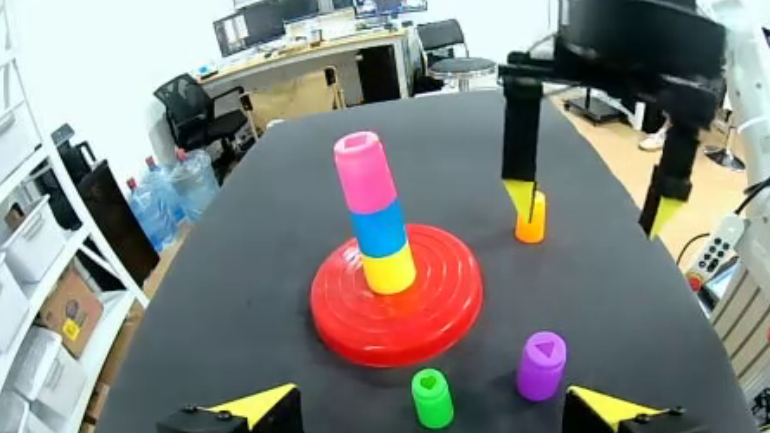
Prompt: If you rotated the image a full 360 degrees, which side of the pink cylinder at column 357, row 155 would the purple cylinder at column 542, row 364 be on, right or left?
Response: right

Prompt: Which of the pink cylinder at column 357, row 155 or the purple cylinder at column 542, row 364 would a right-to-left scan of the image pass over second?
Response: the pink cylinder

